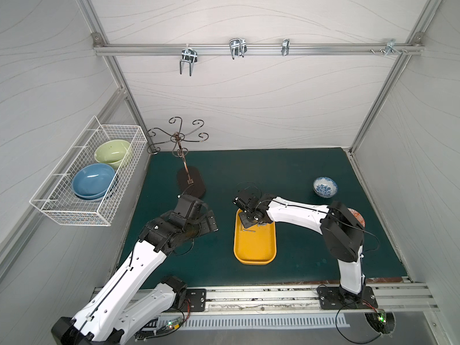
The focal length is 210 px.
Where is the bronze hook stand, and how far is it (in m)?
(191, 182), 1.072 m
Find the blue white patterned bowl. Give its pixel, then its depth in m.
(325, 187), 1.059 m
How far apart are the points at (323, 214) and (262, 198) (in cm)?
20.9
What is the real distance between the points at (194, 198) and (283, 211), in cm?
25.4
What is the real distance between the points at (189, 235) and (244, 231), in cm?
37.6
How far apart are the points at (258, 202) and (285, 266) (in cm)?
33.9
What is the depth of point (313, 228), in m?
0.54
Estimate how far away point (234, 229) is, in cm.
86.0
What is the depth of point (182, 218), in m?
0.55
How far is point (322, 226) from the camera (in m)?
0.50
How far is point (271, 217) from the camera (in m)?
0.64
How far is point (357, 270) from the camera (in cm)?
57.4
